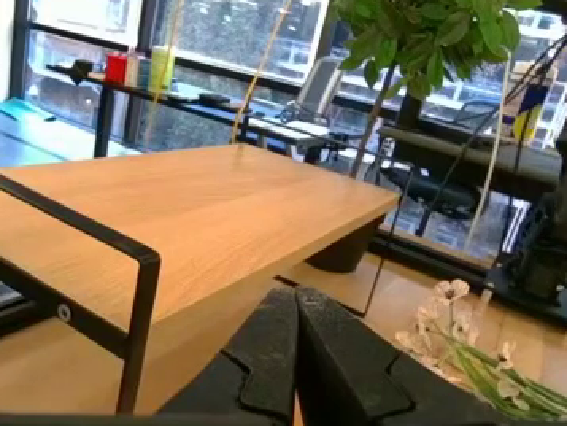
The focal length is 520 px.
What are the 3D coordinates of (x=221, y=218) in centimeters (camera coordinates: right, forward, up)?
(-4.5, 36.6, -0.4)

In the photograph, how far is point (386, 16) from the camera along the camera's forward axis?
576 millimetres

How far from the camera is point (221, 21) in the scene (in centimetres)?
360.5

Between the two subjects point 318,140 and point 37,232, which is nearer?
point 37,232

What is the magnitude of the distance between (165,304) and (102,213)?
0.374 ft

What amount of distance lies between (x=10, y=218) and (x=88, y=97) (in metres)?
4.29

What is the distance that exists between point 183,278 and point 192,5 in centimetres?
377.2

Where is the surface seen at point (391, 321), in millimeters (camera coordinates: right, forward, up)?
(124, 616, -128)

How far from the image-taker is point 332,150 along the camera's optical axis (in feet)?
7.82

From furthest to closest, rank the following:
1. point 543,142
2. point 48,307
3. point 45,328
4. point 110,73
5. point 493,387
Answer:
point 110,73 → point 543,142 → point 493,387 → point 45,328 → point 48,307

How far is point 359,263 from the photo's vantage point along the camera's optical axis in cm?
77.5

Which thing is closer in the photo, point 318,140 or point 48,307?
point 48,307

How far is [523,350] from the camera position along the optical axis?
2.056 ft

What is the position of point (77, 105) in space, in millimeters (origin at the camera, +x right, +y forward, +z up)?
(-1761, 4226, 913)

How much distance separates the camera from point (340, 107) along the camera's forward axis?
296.7 cm

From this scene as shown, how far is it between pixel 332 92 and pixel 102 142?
5.004ft

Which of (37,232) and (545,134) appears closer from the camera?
(37,232)

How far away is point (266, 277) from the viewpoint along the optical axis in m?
0.31

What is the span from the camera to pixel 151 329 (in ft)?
0.66

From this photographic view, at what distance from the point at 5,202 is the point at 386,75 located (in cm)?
50.1

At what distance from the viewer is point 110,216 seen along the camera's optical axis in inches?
12.48

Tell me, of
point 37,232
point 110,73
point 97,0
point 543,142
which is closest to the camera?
point 37,232

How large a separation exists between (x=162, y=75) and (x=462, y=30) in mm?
2276
